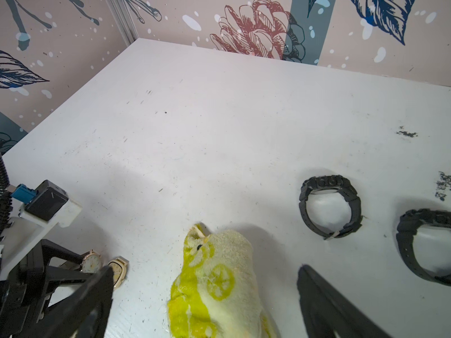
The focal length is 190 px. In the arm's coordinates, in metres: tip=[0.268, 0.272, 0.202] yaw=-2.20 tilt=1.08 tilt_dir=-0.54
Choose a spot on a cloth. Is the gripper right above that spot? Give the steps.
Cloth: at (214, 281)
Where the gripper would land: (226, 291)
Gap right in the picture ≈ -0.012 m
Gap up in the picture ≈ 0.008 m
Picture right, in the arm's axes = (cos(yaw), sin(yaw)) = (cos(-2.20), sin(-2.20)) = (-0.589, -0.808)
Picture up, in the arm's axes = (-sin(yaw), cos(yaw)) = (0.808, -0.589)
Move = gap right * picture right + gap up * picture up = -0.012 * (-0.589, -0.808) + 0.008 * (0.808, -0.589) = (0.014, 0.005) m
New position = tip + move = (0.268, 0.272) + (0.014, 0.005) = (0.282, 0.277) m
Distance to move = sqrt(0.014^2 + 0.005^2) = 0.015 m
Lined up (within 0.02 m)? 0.015 < 0.02, so yes
